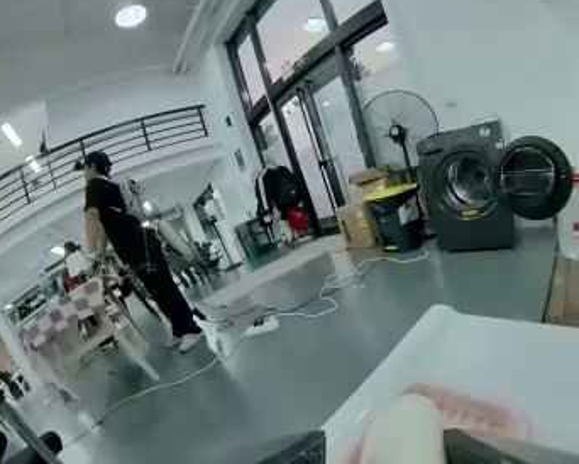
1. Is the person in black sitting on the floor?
No, the person in black is standing.
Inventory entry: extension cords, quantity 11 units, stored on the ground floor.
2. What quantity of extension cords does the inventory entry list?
11 units
3. the depth at point <300, 295>?
approximately 2.00 m
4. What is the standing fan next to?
The standing fan is next to the dark front-loading machine with the round door.
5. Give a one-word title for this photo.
Workshop
